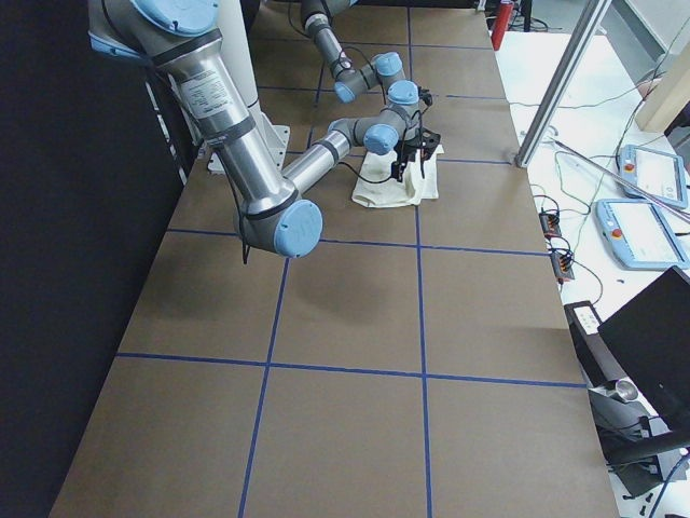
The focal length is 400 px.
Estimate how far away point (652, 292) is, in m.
0.840
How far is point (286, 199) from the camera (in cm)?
74.1
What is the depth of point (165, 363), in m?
1.020
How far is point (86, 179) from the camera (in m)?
0.930
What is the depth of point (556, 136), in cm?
166.6
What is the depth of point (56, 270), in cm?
85.9
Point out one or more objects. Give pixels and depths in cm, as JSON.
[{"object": "red fire extinguisher", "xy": [504, 15], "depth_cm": 196.4}, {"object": "wooden board", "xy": [668, 96], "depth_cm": 159.4}, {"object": "aluminium frame post", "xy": [557, 81], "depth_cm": 116.6}, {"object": "white power strip box", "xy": [589, 321], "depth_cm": 112.9}, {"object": "silver metal cup", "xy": [625, 389], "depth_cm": 106.5}, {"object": "black monitor", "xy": [650, 335], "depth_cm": 86.6}]
